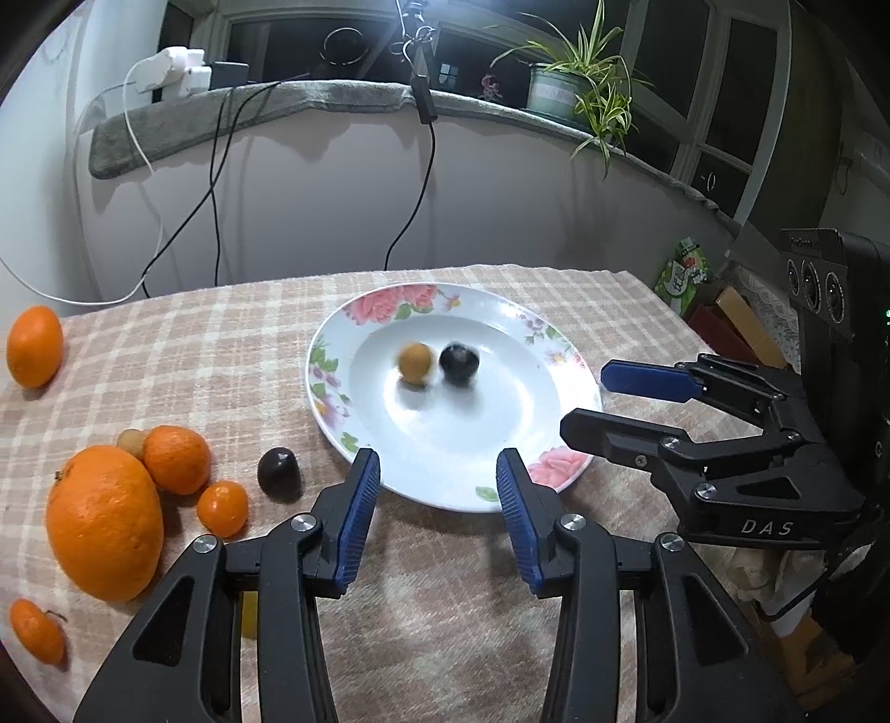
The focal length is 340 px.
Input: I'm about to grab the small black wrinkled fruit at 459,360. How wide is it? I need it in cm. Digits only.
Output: 2.5
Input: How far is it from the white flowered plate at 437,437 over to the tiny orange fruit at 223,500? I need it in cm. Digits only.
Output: 12.0
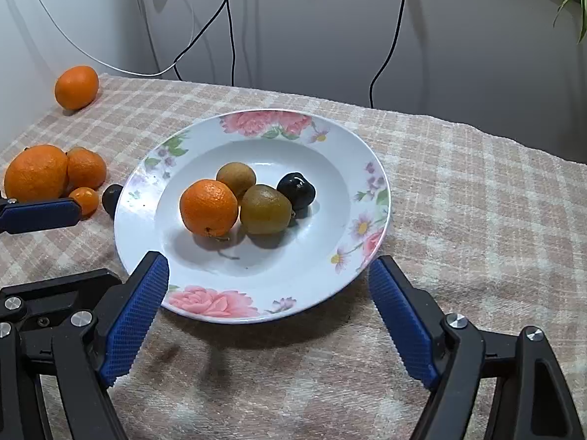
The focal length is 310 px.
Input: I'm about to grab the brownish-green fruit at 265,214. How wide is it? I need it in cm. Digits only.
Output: 3.1
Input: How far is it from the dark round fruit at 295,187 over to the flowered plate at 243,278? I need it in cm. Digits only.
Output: 6.8
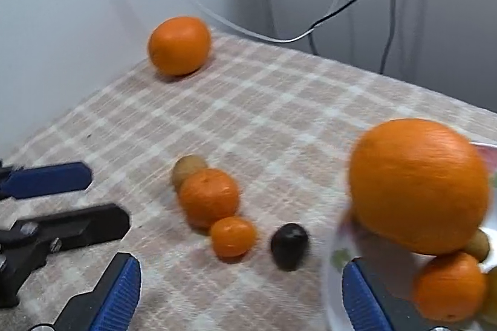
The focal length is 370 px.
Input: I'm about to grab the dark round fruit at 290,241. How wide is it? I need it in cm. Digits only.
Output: 2.2
